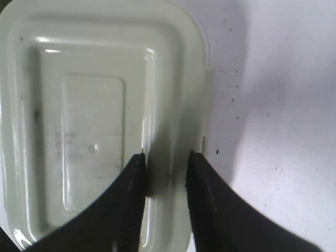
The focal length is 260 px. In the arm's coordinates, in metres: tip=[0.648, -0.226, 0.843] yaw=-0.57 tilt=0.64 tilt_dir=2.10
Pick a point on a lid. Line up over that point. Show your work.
Lid: pixel (90, 126)
Going straight down, the gripper lands at: (166, 170)
Gap right in the image ≈ -0.037 m
Gap up in the image ≈ 0.019 m
Image right, in the arm's axes = (cos(yaw), sin(yaw)) = (cos(-0.57), sin(-0.57)) = (0.842, -0.540)
Image up, in the arm's axes = (-sin(yaw), cos(yaw)) = (0.540, 0.842)
Move = gap right × image right + gap up × image up = -0.037 × (0.842, -0.540) + 0.019 × (0.540, 0.842) = (-0.021, 0.036) m
New position = tip + move = (0.648, -0.226) + (-0.021, 0.036) = (0.627, -0.190) m
Length of the move = √((-0.021)² + 0.036²) = 0.042 m
Lined up before moving (within 0.02 m)? 0.042 ≥ 0.02, so no
